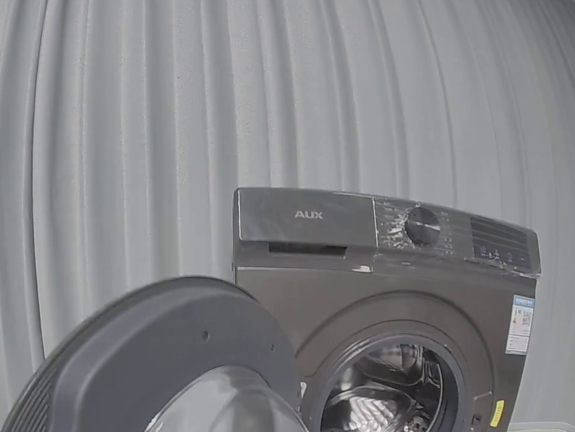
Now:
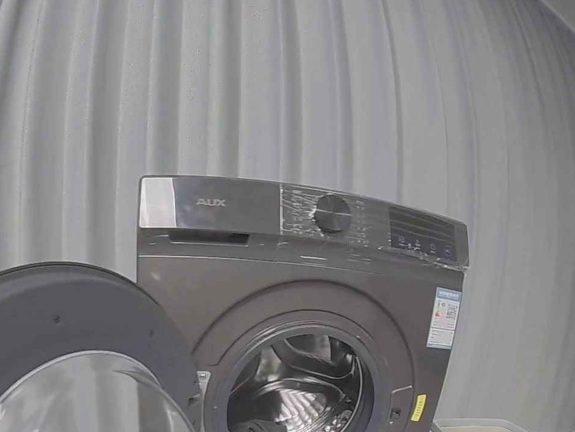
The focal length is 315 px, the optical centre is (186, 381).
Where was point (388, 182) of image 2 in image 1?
[444, 188]
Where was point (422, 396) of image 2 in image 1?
[500, 402]
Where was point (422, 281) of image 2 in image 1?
[502, 290]
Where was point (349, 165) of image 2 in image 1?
[405, 171]
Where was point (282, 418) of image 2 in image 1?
[351, 426]
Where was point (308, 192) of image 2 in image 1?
[397, 204]
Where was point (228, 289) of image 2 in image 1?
[327, 300]
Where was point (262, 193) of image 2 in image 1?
[355, 205]
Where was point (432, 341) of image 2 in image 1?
[510, 348]
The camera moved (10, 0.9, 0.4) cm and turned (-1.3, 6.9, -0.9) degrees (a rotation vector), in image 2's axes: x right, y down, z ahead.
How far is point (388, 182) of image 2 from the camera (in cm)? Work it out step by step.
Match in image 1: (444, 188)
Lens distortion: too large to triangulate
Depth by eye ≈ 85.8 cm
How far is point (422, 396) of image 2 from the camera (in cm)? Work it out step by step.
Match in image 1: (500, 402)
Lens distortion: too large to triangulate
Depth by eye ≈ 52.9 cm
